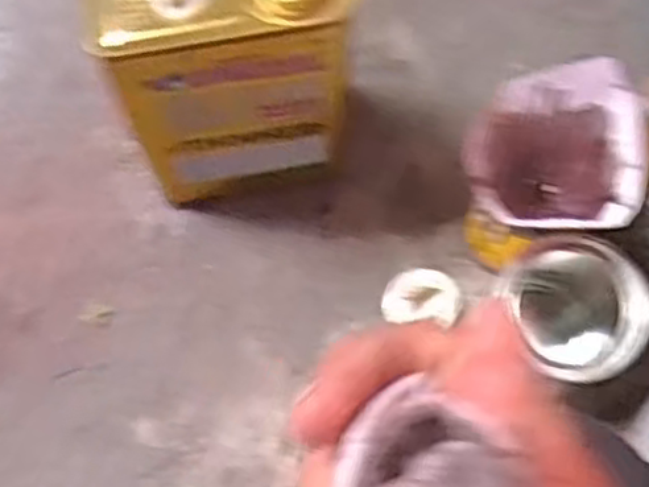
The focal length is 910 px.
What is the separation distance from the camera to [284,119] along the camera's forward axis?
2.177ft

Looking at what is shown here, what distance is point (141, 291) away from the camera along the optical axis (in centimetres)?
76.9

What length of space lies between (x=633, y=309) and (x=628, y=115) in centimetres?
13.1

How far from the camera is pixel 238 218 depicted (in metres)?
0.784

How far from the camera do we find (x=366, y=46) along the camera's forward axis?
811mm

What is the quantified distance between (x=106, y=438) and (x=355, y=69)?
0.380 m

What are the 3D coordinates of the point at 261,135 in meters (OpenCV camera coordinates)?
(-0.047, -0.078, 0.679)

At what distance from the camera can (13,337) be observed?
29.79 inches

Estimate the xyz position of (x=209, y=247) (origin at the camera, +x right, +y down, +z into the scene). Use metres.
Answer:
(-0.099, 0.005, 0.780)

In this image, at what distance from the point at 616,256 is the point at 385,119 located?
25.0 cm

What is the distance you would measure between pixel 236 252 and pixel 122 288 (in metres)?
0.102

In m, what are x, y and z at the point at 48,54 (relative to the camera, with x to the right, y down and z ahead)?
(-0.240, -0.161, 0.805)

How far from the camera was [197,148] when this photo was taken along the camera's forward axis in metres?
0.680

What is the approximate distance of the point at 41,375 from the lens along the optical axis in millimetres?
749

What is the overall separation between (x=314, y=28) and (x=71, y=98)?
30.8cm

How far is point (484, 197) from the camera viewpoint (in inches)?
24.07

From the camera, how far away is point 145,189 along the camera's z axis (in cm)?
78.3

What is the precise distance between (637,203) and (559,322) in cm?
16.9
